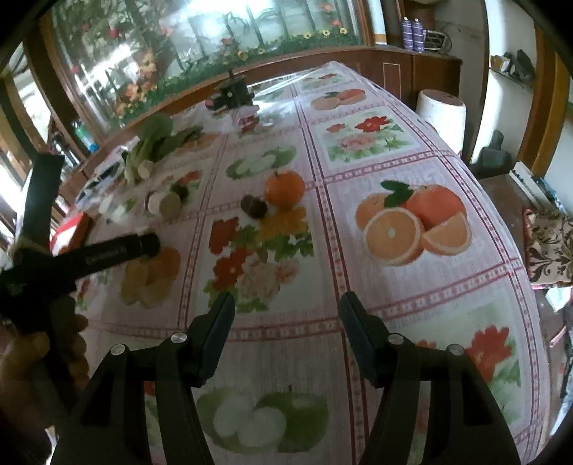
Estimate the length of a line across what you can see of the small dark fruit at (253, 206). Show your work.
Real span ≈ 2.6 cm
Opposite edges: (241, 199), (266, 214)
Span in the image = √((266 - 241)² + (214 - 199)²) = 29 px
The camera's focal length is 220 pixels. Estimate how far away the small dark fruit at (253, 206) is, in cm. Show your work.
Distance from the camera = focal length × real span / span in the image = 220 × 2.6 / 29 = 19.7 cm
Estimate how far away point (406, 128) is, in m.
0.19
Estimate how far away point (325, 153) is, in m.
0.21
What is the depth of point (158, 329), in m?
0.15
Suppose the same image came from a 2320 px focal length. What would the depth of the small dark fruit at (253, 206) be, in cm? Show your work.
Distance from the camera = focal length × real span / span in the image = 2320 × 2.6 / 29 = 208.0 cm
